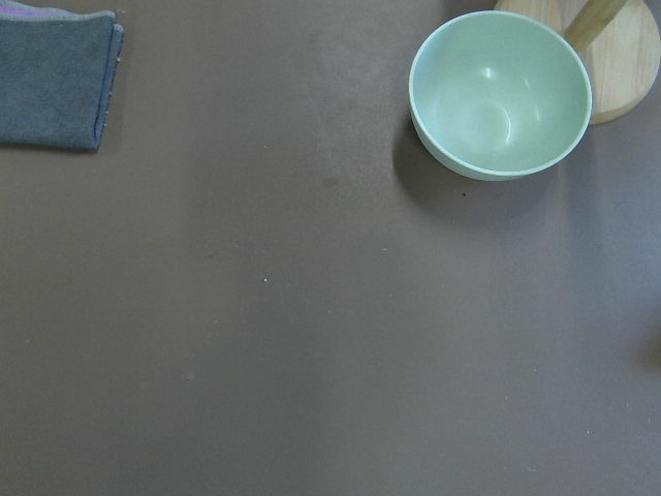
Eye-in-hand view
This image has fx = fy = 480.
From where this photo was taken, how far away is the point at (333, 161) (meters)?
0.398 m
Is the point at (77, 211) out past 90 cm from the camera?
No
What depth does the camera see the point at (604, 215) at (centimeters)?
39.0 cm
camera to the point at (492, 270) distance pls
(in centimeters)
38.0 cm
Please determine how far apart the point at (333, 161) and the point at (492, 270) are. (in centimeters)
15.6 cm
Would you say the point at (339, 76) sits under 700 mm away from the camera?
Yes
